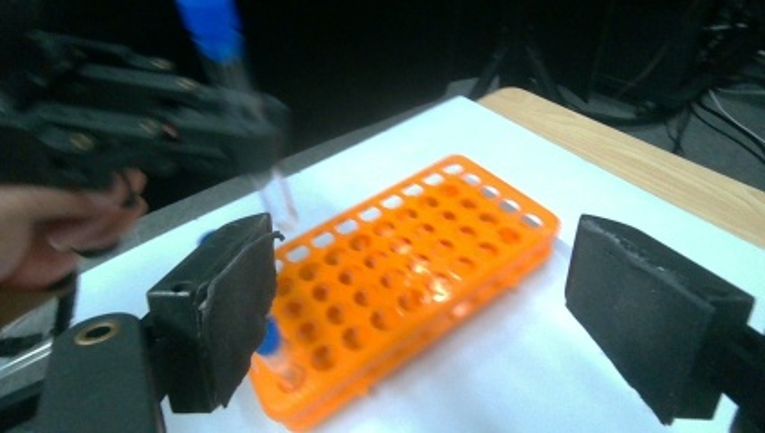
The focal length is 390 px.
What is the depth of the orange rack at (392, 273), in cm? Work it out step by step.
Real size ≈ 12.5 cm
Edges: (340, 215), (431, 343)
Size in pixels = √((431 − 340)² + (343 − 215)²) = 157 px
Depth = focal length × real size / size in pixels = 390 × 12.5 / 157 = 31.1 cm
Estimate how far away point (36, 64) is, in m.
0.161
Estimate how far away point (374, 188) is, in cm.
42.5
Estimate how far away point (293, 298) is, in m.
0.277
